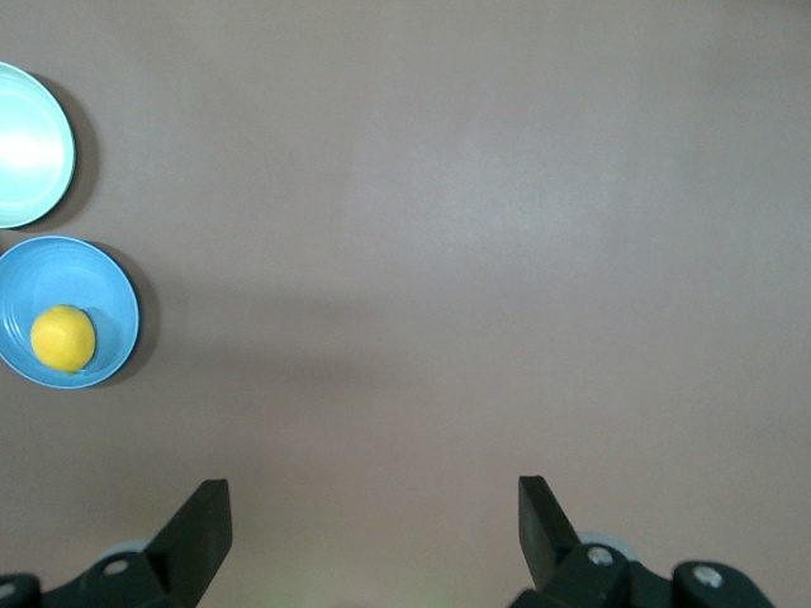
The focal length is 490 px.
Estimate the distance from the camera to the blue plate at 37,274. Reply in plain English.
0.641 m, roughly.
